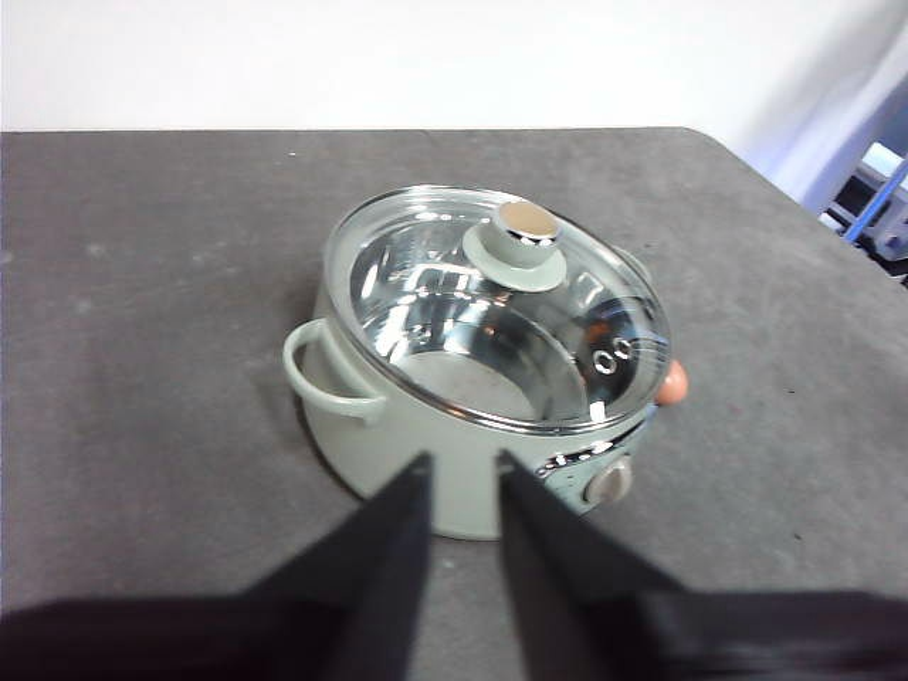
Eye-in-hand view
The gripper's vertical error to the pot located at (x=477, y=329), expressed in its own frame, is 113 mm down.
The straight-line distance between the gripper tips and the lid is 416 mm.
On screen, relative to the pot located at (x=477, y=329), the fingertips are lower.
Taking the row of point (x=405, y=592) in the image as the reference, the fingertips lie above it.
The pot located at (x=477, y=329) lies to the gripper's right.
